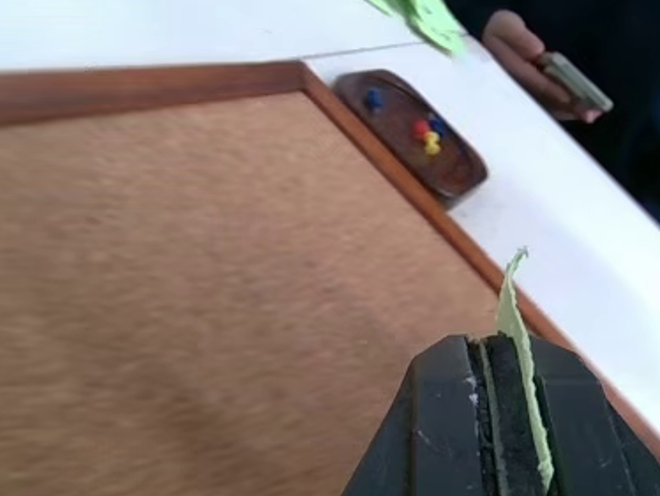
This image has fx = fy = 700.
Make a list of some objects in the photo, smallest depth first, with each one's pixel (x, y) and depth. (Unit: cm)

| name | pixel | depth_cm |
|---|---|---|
| green sticky note | [509, 320] | 9.7 |
| brown wooden tray | [383, 101] | 39.0 |

